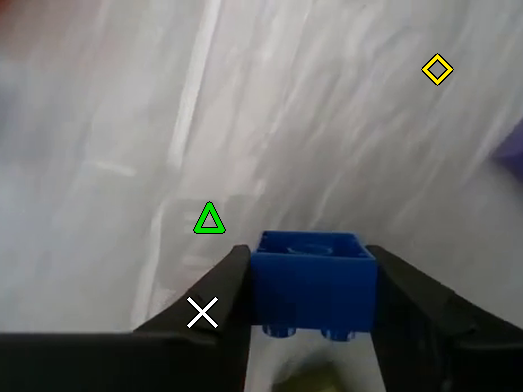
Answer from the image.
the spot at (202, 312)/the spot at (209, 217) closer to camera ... The spot at (202, 312)
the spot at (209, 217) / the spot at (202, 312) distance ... 0.061 meters
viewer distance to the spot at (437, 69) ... 0.116 meters
